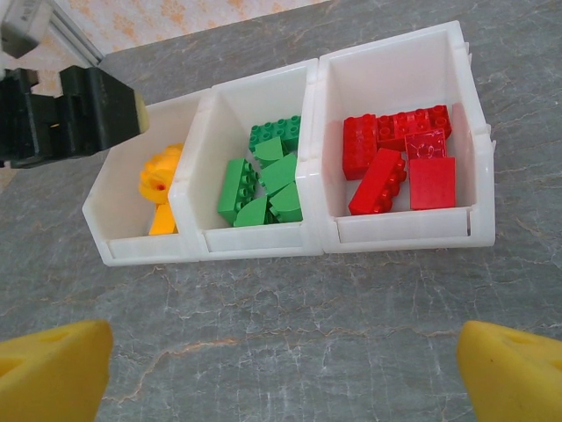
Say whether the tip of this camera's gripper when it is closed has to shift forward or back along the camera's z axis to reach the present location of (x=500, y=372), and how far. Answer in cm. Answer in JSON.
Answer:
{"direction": "back", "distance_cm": 1.7}

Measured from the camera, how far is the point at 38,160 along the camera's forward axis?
236 millimetres

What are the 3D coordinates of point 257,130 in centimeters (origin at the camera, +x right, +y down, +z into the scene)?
(-3.0, -8.6, 38.1)

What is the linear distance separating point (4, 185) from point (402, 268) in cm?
73.6

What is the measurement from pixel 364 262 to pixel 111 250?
0.836 feet

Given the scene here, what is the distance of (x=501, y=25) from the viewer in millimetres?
367

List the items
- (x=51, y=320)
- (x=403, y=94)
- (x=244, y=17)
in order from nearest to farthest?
(x=403, y=94)
(x=51, y=320)
(x=244, y=17)

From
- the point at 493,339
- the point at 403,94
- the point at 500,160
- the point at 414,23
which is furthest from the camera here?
the point at 414,23

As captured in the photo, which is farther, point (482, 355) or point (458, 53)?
point (458, 53)

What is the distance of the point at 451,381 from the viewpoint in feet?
0.728

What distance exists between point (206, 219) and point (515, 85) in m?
0.316

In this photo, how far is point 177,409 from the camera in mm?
282

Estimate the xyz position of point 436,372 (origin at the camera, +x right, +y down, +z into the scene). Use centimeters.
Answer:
(10.2, 10.9, 22.7)

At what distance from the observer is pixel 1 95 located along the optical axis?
0.232m

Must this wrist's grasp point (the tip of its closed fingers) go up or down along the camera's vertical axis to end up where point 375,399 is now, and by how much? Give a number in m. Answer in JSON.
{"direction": "down", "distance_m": 0.095}

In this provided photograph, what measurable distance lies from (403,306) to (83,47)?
0.885m

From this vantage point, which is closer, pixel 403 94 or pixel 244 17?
pixel 403 94

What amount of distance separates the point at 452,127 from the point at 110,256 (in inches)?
13.85

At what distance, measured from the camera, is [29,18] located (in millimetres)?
252

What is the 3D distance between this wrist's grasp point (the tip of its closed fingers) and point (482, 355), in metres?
0.049

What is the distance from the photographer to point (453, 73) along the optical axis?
0.263 metres

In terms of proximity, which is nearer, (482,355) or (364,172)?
(482,355)

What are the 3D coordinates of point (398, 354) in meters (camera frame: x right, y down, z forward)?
(0.080, 0.103, 0.241)

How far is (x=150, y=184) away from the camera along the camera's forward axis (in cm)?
38.0

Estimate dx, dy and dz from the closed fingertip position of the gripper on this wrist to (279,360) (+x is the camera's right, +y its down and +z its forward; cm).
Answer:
(-0.4, 8.5, 17.8)

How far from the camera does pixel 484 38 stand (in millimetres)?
366

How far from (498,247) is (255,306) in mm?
200
